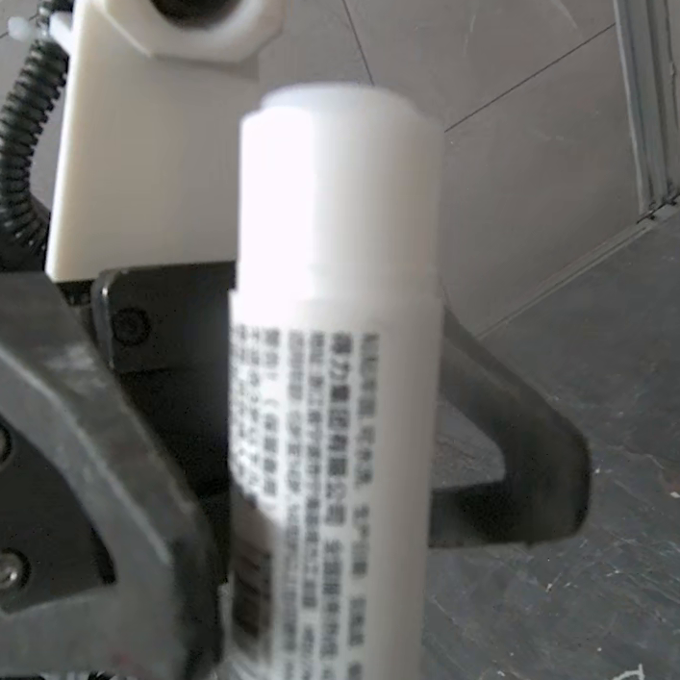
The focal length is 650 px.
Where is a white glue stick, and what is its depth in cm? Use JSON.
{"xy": [339, 299], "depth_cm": 6.5}
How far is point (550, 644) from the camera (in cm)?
43.3
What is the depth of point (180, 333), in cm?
13.5
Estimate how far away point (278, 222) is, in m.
0.067
